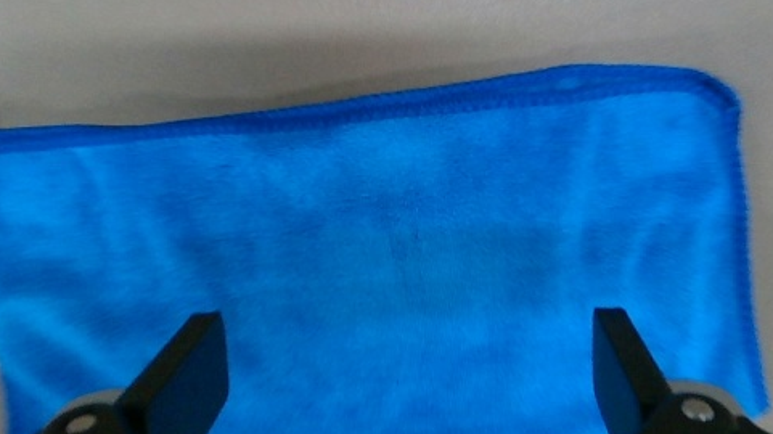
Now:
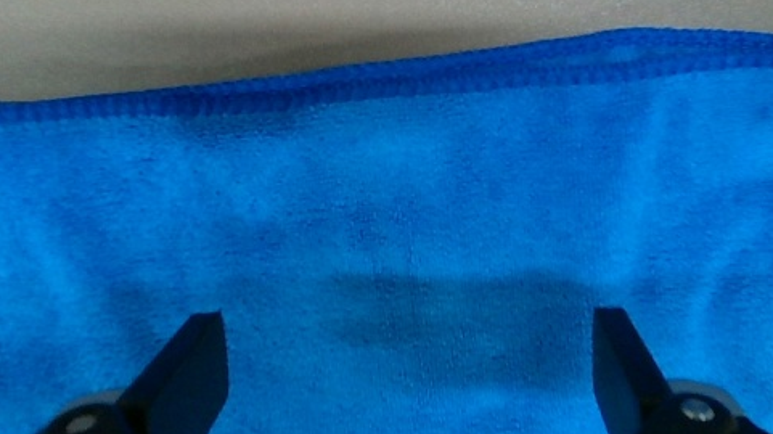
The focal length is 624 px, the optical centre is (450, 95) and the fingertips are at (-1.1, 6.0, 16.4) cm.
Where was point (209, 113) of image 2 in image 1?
[270, 131]
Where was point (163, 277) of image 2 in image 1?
[236, 252]
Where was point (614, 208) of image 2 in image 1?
[564, 195]
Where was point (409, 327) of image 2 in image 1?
[417, 285]
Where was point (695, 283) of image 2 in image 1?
[625, 249]
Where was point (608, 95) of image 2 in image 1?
[557, 113]
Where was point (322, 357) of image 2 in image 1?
[353, 309]
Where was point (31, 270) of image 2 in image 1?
[141, 248]
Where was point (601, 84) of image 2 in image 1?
[552, 106]
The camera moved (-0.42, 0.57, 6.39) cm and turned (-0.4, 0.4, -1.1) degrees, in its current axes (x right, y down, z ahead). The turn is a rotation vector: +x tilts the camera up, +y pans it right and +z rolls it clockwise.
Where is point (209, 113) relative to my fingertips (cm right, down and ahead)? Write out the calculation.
In image 1: (270, 131)
Lens distortion: small
Corrected for the turn = (270, 131) rotated by (0.4, -0.4, 1.1) degrees = (265, 123)
Disparity in x = 265 - 209 = 56 px
Pixels from centre = 265 - 450 = -185 px
Depth = (focal length × move right - pixels from centre × move ahead) / disparity = (624 × (-0.42) - (-185) × 6.39) / 56 = (-262.08 - (-1182.15)) / 56 = 920.07 / 56 = 16.4 cm
Right of the camera = (x - centre x) × depth / focal length = (209 - 450) × 16.4 / 624 = -6.3 cm
Down from the camera = (y - centre y) × depth / focal length = (113 - 95) × 16.4 / 624 = 0.5 cm
From the fingertips = (right, down, depth) - fingertips = (-6.3, 0.5, 16.4) - (-1.1, 6.0, 16.4) = (-5.2, -5.5, 0.0) cm
Would closing now pinch that exact spot? no
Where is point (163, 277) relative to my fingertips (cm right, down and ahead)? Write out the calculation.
In image 1: (236, 252)
Lens distortion: small
Corrected for the turn = (236, 252) rotated by (0.4, -0.4, 1.1) degrees = (229, 244)
Disparity in x = 229 - 163 = 66 px
Pixels from centre = 229 - 450 = -221 px
Depth = (focal length × move right - pixels from centre × move ahead) / disparity = (624 × (-0.42) - (-221) × 6.39) / 66 = (-262.08 - (-1412.19)) / 66 = 1150.11 / 66 = 17.4 cm
Right of the camera = (x - centre x) × depth / focal length = (163 - 450) × 17.4 / 624 = -8.0 cm
Down from the camera = (y - centre y) × depth / focal length = (277 - 95) × 17.4 / 624 = 5.1 cm
From the fingertips = (right, down, depth) - fingertips = (-8.0, 5.1, 17.4) - (-1.1, 6.0, 16.4) = (-6.9, -0.9, 1.0) cm
Would closing now pinch that exact spot? no
